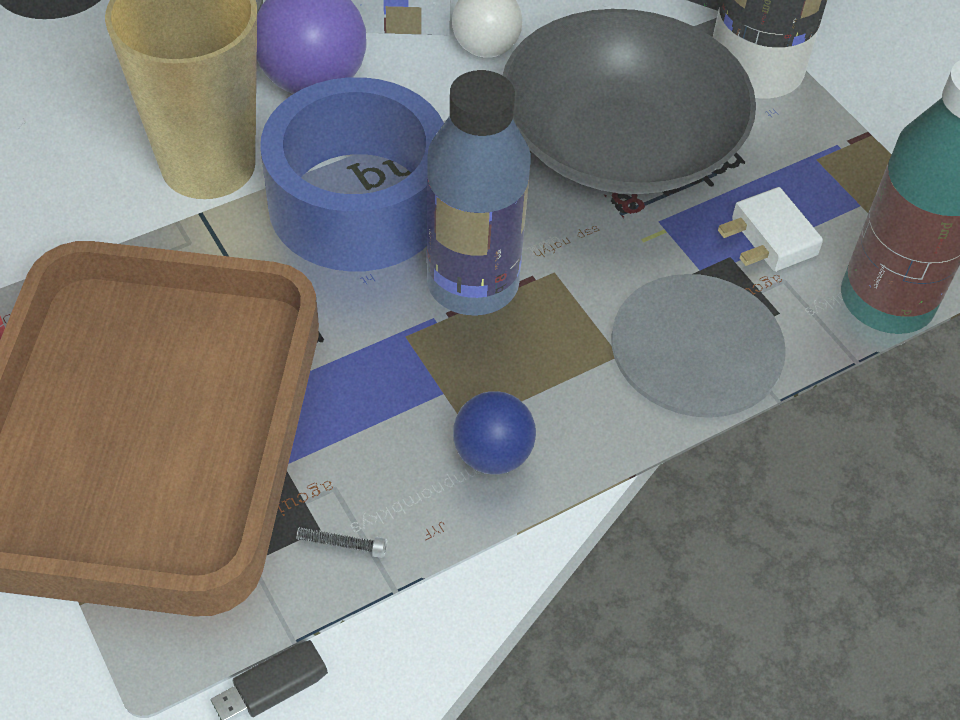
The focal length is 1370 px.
the bolt at 344,541 camera depth (centimeters) = 64
camera depth of the surface at 867,196 (centimeters) = 79
distance camera to the ball at 309,41 (centimeters) = 77
the bottle at 477,197 distance to camera (centimeters) = 65
measured depth of the surface at 243,117 (centimeters) = 73
sensor-to-surface at 869,547 distance (centimeters) = 167
closer to camera (the surface at 611,18 vs the surface at 717,415) = surface at 717,415
lens-to-surface at 896,237 distance (centimeters) = 68
